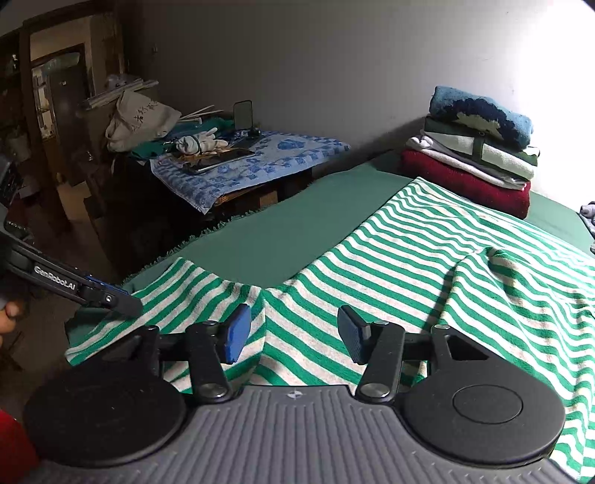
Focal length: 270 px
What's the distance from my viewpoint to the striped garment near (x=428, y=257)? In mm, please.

About 290 millimetres from the camera.

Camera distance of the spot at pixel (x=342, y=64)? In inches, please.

The camera is 26.2 inches from the spot at pixel (x=342, y=64).

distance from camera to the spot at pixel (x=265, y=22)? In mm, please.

Roughly 729 millimetres from the viewpoint.

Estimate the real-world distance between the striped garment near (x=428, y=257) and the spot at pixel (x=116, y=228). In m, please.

Just about 1.280 metres.

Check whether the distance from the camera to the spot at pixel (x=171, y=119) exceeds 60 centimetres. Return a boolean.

True

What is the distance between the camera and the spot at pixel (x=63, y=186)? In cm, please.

Maybe 253.0 centimetres.

